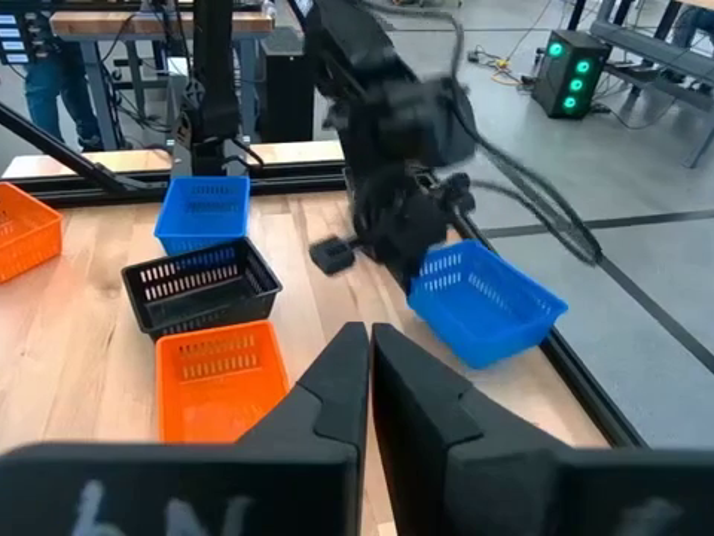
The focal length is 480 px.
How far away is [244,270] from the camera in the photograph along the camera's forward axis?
620 millimetres

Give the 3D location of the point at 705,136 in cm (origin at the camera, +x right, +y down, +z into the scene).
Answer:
(220.1, -83.6, 317.3)

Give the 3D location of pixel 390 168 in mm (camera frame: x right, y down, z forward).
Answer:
(30, -94, 455)

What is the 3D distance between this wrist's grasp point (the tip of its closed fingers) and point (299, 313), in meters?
0.483

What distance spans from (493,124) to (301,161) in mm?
3052

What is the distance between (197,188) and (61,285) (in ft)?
0.776

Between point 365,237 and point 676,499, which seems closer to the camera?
point 676,499

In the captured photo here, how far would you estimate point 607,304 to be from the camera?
81.20 inches

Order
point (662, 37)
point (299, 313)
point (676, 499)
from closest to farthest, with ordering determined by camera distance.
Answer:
point (676, 499), point (299, 313), point (662, 37)

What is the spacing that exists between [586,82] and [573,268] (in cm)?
208.0

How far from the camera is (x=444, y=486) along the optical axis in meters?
0.061

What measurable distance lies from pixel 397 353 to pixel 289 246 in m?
0.615

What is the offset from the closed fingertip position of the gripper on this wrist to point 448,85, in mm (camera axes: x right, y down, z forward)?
(75, -174, 304)

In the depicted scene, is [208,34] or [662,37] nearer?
[208,34]

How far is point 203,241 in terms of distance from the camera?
59.7 cm

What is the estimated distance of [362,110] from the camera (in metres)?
0.435

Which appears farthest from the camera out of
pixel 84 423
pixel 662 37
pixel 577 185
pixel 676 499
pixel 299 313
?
pixel 662 37

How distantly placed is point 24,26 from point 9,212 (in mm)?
1734

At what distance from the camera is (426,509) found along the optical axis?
6.8cm

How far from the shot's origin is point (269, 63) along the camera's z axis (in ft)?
8.249

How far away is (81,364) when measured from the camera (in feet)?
1.628

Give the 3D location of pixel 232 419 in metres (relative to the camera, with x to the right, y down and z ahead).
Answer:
(-0.121, 0.146, 0.454)

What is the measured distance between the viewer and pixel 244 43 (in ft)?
7.769

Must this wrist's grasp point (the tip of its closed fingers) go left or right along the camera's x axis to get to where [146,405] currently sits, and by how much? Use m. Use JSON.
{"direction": "left", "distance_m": 0.214}

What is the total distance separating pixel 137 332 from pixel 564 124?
3.751 meters

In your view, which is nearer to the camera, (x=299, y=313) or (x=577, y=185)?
(x=299, y=313)

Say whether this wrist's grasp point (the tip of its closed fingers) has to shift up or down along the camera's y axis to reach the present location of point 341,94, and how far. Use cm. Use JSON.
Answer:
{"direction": "up", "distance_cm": 18.1}
